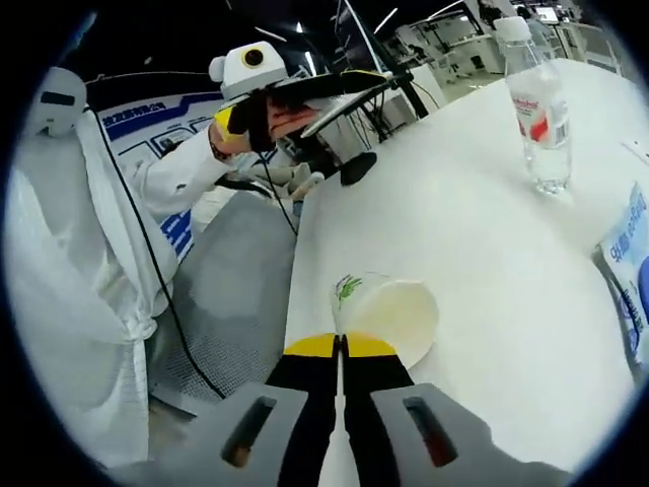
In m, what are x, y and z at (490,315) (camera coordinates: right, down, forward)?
(0.119, 0.060, 0.126)

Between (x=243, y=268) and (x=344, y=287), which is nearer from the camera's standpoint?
(x=344, y=287)

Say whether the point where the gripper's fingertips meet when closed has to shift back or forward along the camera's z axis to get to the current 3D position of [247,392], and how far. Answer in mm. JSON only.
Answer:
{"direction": "back", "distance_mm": 76}

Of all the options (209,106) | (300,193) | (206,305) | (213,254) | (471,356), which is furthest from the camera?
(209,106)

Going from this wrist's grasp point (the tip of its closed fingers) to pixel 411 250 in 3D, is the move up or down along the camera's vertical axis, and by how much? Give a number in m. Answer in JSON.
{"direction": "up", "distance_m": 0.041}

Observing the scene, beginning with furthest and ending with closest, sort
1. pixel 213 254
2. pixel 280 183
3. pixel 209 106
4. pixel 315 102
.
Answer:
pixel 209 106 > pixel 280 183 > pixel 213 254 > pixel 315 102

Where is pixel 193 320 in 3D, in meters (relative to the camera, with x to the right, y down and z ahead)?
(-0.186, 0.108, 0.218)

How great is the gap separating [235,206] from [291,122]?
24.3 cm

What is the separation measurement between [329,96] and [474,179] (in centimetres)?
20.3

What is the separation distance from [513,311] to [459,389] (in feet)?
0.229

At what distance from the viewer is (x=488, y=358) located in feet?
0.344

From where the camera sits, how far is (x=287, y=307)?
316 mm

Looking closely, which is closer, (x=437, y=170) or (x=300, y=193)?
(x=437, y=170)

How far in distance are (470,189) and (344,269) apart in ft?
0.629

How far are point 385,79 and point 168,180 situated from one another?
336 mm

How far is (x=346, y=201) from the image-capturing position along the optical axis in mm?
403

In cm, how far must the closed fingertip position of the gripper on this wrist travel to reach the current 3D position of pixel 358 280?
3.1

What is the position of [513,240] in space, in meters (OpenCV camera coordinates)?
(0.163, 0.004, 0.147)

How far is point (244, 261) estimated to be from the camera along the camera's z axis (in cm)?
33.7

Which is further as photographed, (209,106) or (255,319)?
(209,106)

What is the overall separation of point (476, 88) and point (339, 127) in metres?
2.600

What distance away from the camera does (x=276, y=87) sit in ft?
0.659

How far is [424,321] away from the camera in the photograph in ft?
0.386

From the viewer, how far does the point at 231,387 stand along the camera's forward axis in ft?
0.588

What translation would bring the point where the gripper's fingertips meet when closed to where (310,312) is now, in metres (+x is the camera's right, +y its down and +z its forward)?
(-0.043, 0.040, 0.129)

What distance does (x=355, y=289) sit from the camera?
5.24 inches

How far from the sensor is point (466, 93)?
225.2 cm
